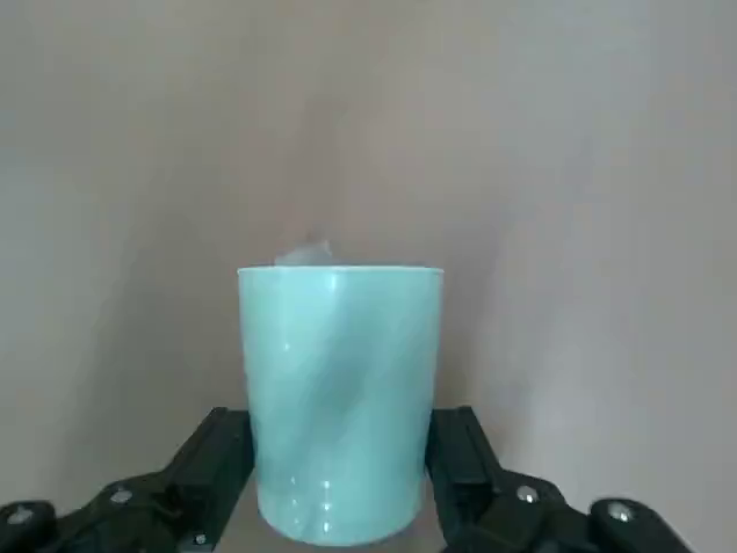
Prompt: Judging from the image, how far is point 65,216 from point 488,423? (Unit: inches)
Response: Looks like 10.0 in.

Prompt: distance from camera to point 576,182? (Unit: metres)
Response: That's 0.215 m.

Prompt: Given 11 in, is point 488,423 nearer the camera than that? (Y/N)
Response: Y.

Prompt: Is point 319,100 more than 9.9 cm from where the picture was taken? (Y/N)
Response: Y.

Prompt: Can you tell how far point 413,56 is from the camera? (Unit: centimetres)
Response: Point 413,56 sits about 24.2 cm away.

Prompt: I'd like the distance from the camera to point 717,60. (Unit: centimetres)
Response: It's about 21.6 cm away.

